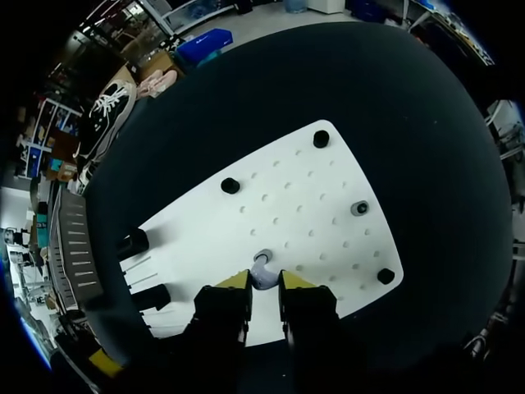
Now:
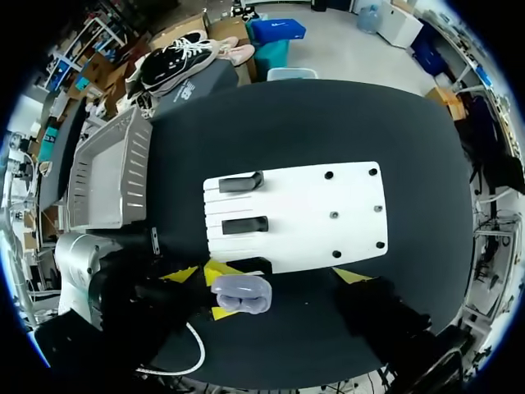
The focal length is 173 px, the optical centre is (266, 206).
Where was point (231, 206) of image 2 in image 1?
[140, 273]
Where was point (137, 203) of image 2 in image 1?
[89, 281]
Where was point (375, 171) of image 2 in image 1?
[324, 135]
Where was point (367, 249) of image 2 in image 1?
[357, 290]
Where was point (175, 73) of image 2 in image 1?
[103, 133]
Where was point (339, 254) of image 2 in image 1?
hidden
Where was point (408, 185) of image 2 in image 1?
[402, 136]
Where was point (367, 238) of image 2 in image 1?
[352, 271]
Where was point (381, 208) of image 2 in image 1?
[361, 202]
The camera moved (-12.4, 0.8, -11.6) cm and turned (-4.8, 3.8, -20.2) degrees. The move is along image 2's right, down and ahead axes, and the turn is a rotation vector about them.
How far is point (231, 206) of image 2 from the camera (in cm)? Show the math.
Match in image 1: (140, 273)
Lens distortion: too large to triangulate
Depth by eye ≈ 26.7 cm
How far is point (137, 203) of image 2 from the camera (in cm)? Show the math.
Match in image 1: (89, 281)
Lens distortion: too large to triangulate
Depth by eye ≈ 26.5 cm
